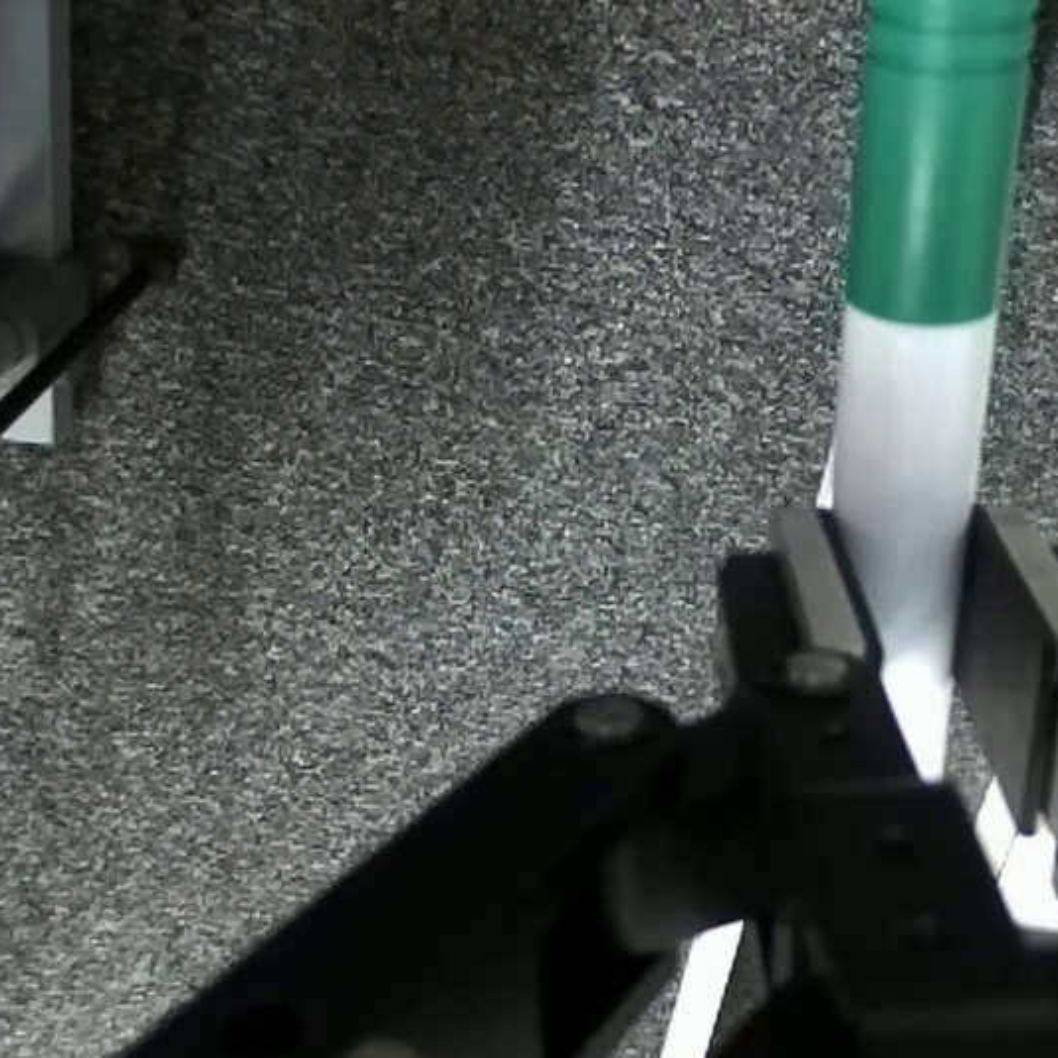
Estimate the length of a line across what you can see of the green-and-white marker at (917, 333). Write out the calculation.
Real size ~ 1.7 cm
Edge pixels: (845, 328), (993, 340)
Size in pixels = sqrt((993 - 845)**2 + (340 - 328)**2) = 148 px
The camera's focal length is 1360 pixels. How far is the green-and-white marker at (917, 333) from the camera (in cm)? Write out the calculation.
Distance from the camera = focal length * real size / size in pixels = 1360 * 1.7 / 148 = 15.6 cm
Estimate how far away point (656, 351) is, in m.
0.97
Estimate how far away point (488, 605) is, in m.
1.03
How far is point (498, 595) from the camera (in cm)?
102.9
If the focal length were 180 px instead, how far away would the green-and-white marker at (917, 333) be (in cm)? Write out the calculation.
Distance from the camera = focal length * real size / size in pixels = 180 * 1.7 / 148 = 2.1 cm
